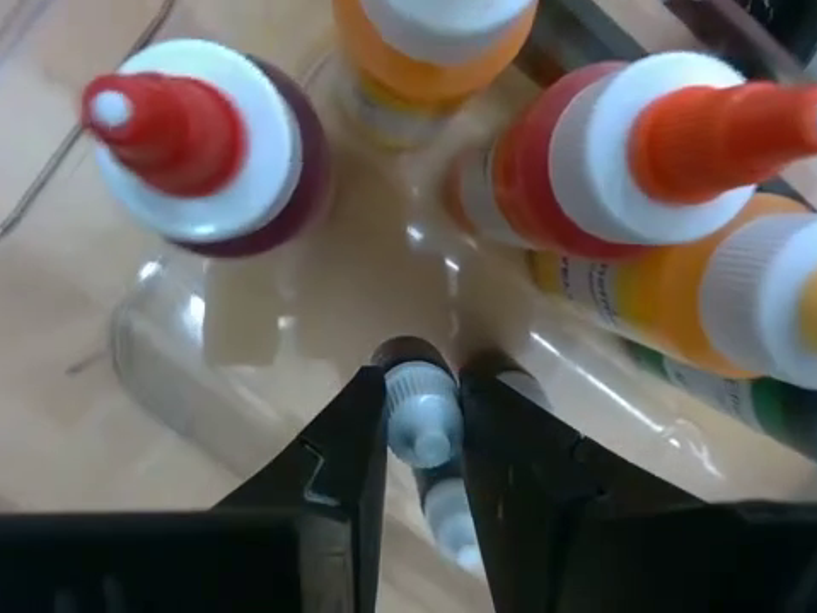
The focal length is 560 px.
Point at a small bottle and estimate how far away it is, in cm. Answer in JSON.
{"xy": [202, 120], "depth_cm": 6.1}
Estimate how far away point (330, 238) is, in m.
0.177
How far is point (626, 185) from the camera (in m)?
0.078
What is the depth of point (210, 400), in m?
0.182
